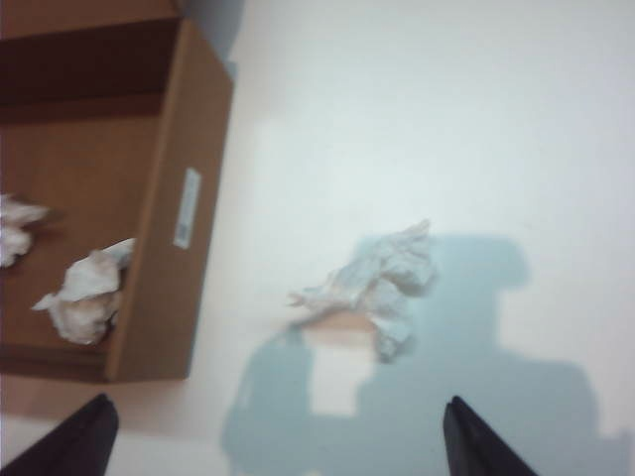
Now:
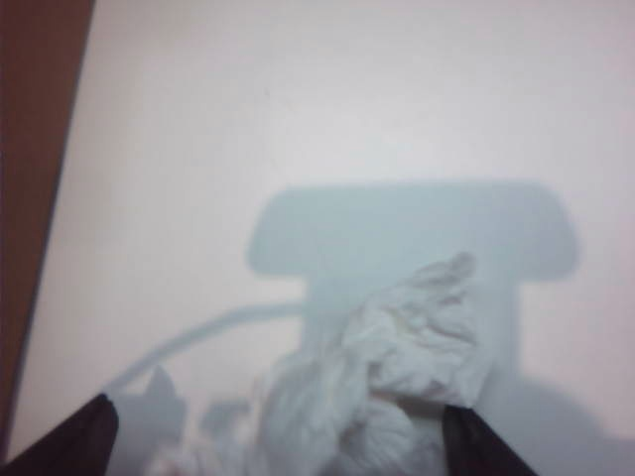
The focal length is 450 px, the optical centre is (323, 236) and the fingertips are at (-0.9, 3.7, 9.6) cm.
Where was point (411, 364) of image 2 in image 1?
[398, 262]
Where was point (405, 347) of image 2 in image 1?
[397, 258]
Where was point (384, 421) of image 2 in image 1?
[385, 287]
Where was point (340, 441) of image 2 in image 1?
[368, 287]
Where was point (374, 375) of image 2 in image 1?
[383, 265]
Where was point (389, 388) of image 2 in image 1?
[389, 271]
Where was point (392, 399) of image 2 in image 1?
[389, 279]
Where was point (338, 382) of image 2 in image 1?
[369, 263]
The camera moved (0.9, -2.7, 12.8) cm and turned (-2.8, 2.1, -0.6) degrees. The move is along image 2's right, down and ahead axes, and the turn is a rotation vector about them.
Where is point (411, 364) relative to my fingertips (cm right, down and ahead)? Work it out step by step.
In image 1: (398, 262)
Lens distortion: small
With the camera's turn undone = (398, 262) rotated by (2.8, -2.1, 0.6) degrees = (381, 241)
Parallax in y = 241 − 364 = -123 px
Pixels from centre = 241 − 236 = 5 px
Depth = (focal length × move down − pixels from centre × move ahead) / parallax = (450 × (-2.7) − 5 × 12.8) / (-123) = (-1215 − 64) / (-123) = -1279 / (-123) = 10.4 cm
Right of the camera = (x − centre x) × depth / focal length = (411 − 323) × 10.4 / 450 = 2.0 cm
Down from the camera = (y − centre y) × depth / focal length = (364 − 236) × 10.4 / 450 = 3.0 cm
Offset = (right, down, depth) − fingertips = (2.0, 3.0, 10.4) − (-0.9, 3.7, 9.6) = (2.9, -0.7, 0.8) cm
Is that point where the fingertips would close? maybe
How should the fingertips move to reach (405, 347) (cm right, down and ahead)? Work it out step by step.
In image 1: (397, 258)
Lens distortion: small
With the camera's turn undone = (397, 258) rotated by (2.8, -2.1, 0.6) degrees = (380, 237)
Parallax in y = 237 − 347 = -110 px
Pixels from centre = 237 − 236 = 1 px
Depth = (focal length × move down − pixels from centre × move ahead) / parallax = (450 × (-2.7) − 1 × 12.8) / (-110) = (-1215 − 12.8) / (-110) = -1227.8 / (-110) = 11.2 cm
Right of the camera = (x − centre x) × depth / focal length = (405 − 323) × 11.2 / 450 = 2.0 cm
Down from the camera = (y − centre y) × depth / focal length = (347 − 236) × 11.2 / 450 = 2.8 cm
Offset = (right, down, depth) − fingertips = (2.0, 2.8, 11.2) − (-0.9, 3.7, 9.6) = (2.9, -0.9, 1.6) cm
Is that point where the fingertips would close? no
